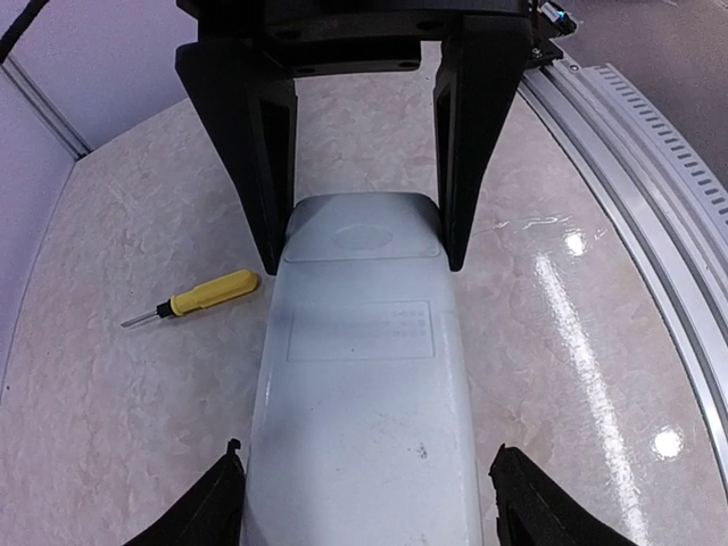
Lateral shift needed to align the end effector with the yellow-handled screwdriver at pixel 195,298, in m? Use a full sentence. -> The lateral move that lines the hand up with the yellow-handled screwdriver at pixel 195,298 is 0.144 m to the left.
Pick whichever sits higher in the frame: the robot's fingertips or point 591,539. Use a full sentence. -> In the frame, the robot's fingertips appear higher than point 591,539.
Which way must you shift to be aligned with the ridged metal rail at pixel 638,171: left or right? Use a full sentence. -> For alignment with the ridged metal rail at pixel 638,171, the direction of travel is right.
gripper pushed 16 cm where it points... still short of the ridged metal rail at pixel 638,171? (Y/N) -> Y
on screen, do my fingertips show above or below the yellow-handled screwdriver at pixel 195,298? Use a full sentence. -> In the image, the fingertips are below the yellow-handled screwdriver at pixel 195,298.
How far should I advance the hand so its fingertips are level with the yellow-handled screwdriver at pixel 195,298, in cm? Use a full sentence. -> Depth-wise, along the approach, the yellow-handled screwdriver at pixel 195,298 lies in front of the fingers by 21.5 cm.
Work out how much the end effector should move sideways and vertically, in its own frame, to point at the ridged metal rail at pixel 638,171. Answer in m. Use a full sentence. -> The alignment correction needed for the ridged metal rail at pixel 638,171 in the end effector's frame is 0.232 m to the right and 0.043 m up.
